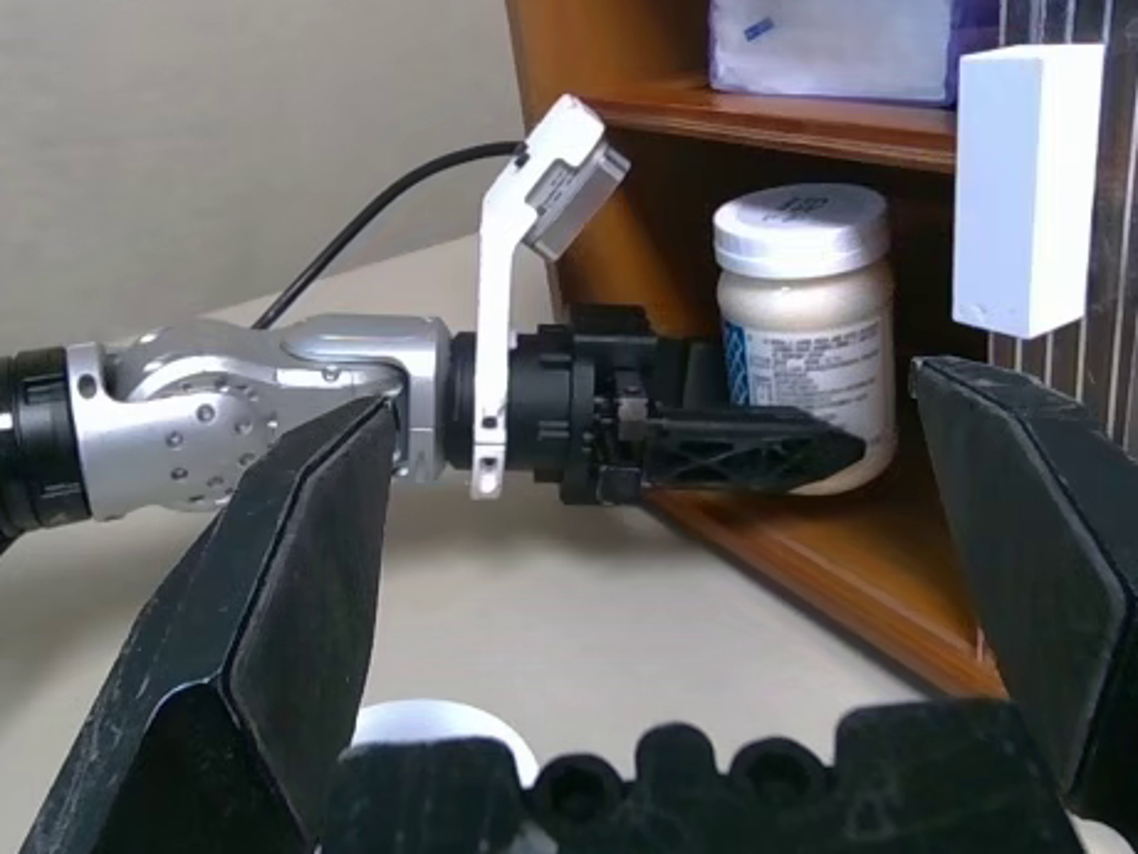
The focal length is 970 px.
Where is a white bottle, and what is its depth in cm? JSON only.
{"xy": [800, 248], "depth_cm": 27.7}
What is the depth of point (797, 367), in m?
0.292
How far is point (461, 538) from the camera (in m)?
0.376
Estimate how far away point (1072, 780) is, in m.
0.072
